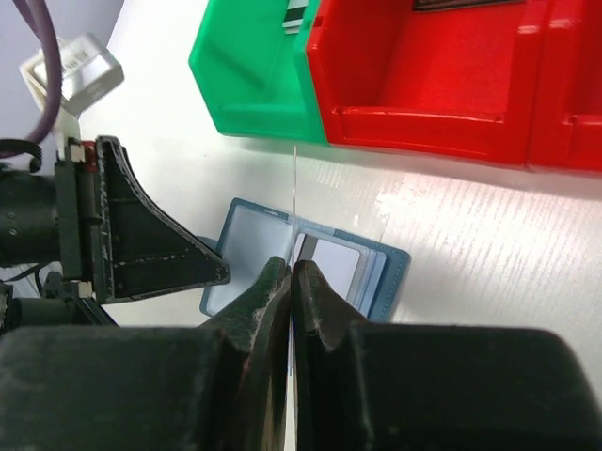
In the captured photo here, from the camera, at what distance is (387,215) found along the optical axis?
24.7 cm

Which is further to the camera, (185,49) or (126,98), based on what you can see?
(126,98)

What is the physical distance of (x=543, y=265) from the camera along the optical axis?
0.622 feet

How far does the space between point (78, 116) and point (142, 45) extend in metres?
0.365

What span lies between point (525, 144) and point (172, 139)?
0.357m

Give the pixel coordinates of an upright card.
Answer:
(294, 188)

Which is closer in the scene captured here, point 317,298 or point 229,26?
point 317,298

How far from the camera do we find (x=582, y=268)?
0.180 m

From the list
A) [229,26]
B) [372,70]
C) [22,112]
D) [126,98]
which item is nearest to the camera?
[372,70]

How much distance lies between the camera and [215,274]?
0.261 meters

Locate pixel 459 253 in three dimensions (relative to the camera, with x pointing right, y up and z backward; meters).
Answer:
(0.094, -0.018, -0.215)

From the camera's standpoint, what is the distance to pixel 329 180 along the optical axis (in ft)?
0.920

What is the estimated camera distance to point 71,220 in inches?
8.22

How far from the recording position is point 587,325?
0.174 meters

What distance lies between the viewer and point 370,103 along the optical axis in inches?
10.25

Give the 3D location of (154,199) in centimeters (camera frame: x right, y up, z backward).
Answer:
(-16.2, 2.6, -41.4)

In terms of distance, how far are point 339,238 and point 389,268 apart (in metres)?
0.041

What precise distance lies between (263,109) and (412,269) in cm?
15.6
